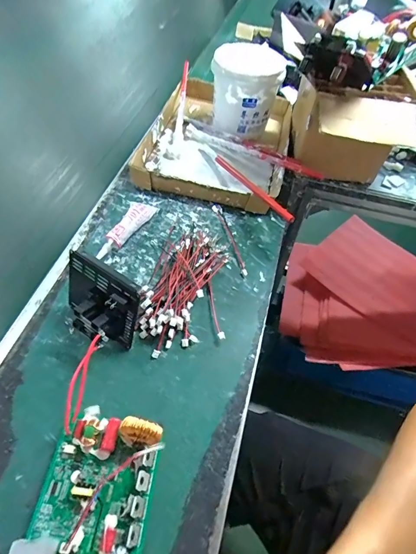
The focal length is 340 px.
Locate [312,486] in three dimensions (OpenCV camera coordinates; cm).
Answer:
(14.3, 28.7, 47.0)

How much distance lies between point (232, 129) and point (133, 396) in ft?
1.702

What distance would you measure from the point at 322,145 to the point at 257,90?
0.156 meters

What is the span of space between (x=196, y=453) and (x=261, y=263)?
25.4 cm

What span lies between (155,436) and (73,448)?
0.253ft

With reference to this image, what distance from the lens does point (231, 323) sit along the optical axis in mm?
423

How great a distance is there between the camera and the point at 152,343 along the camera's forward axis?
0.399 meters

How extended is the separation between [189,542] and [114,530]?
0.066 metres

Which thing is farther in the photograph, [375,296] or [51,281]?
[375,296]

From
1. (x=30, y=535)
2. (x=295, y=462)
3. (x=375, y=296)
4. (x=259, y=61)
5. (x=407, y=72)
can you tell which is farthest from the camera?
(x=375, y=296)

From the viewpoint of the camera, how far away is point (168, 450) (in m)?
0.337

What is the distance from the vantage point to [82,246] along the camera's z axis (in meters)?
0.482

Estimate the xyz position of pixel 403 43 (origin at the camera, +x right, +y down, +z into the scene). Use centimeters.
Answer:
(29.6, -35.5, 52.1)

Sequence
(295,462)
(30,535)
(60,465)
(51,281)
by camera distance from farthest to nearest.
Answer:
1. (295,462)
2. (51,281)
3. (60,465)
4. (30,535)

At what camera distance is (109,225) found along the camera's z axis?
0.505 m

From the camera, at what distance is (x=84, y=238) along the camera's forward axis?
0.490 metres

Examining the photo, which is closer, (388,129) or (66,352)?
(66,352)

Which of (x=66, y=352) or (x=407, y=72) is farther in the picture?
(x=407, y=72)

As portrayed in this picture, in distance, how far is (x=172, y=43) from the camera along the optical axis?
1.006 metres

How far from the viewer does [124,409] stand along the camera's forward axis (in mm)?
358

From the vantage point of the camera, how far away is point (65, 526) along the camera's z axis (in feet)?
0.952

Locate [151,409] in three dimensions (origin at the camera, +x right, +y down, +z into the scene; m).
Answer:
(-0.059, 0.140, 0.362)

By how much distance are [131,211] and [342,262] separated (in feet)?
2.468
